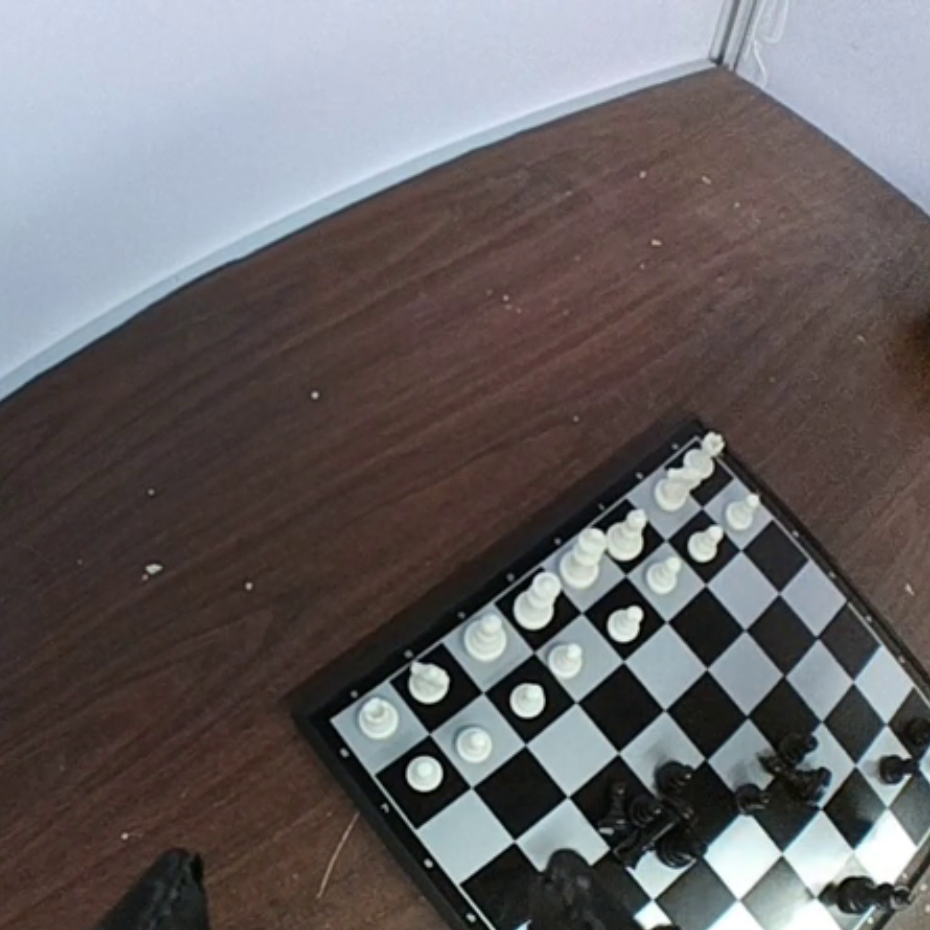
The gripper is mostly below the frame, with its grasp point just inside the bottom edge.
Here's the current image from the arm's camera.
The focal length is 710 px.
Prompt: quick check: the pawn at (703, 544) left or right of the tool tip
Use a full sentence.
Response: Aligning the TCP with the pawn at (703, 544) requires a shift to the right.

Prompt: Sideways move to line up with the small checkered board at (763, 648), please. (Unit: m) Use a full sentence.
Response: The arm's lateral step to align the jaws with the small checkered board at (763, 648) is 0.202 m to the right.

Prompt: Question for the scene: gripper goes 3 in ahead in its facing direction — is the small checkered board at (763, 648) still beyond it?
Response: yep

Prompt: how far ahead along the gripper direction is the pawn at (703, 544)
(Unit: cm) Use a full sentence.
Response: The forward offset of the pawn at (703, 544) from the gripper's fingertips along the approach axis is 24.0 cm.

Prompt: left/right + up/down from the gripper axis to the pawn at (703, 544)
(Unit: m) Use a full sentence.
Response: The sideways and vertical offset from the gripper's axis to the pawn at (703, 544) is 0.173 m to the right and 0.062 m down.

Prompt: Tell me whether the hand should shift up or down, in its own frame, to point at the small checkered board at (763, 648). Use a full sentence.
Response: To aim directly at the small checkered board at (763, 648), the end effector must shift, in its own frame, down.

